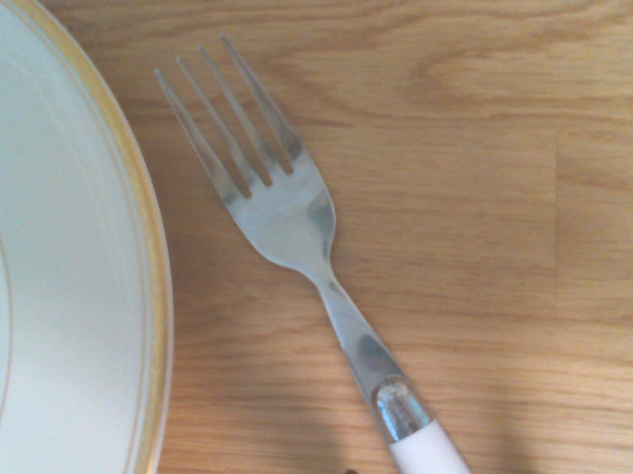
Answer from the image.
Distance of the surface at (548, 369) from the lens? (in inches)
6.3

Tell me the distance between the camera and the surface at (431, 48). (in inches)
7.0

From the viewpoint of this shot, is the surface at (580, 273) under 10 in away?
yes

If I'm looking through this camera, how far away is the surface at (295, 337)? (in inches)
6.6

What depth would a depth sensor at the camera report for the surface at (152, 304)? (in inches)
5.8

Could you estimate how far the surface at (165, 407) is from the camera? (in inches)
5.6

